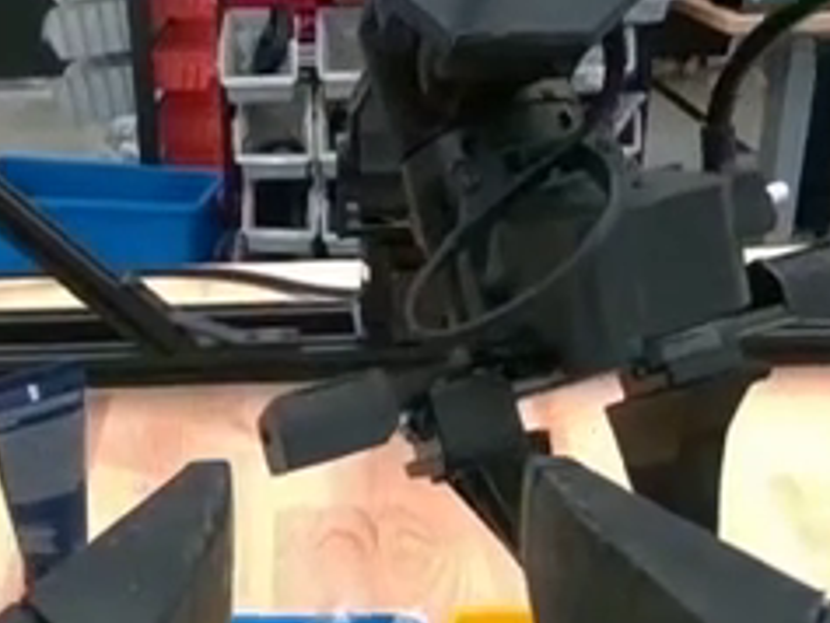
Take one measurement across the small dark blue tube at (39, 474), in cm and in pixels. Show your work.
Real size: about 3.5 cm
Edges: (0, 485), (84, 463)
Size in pixels = sqrt((84 - 0)^2 + (485 - 463)^2) = 87 px
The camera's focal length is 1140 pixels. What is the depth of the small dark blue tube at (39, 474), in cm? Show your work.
Distance from the camera = focal length * real size / size in pixels = 1140 * 3.5 / 87 = 45.9 cm
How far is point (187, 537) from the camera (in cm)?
8.5
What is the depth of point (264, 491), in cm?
55.7
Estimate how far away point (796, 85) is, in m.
2.386
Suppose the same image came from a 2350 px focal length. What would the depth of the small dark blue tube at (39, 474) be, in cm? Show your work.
Distance from the camera = focal length * real size / size in pixels = 2350 * 3.5 / 87 = 94.5 cm
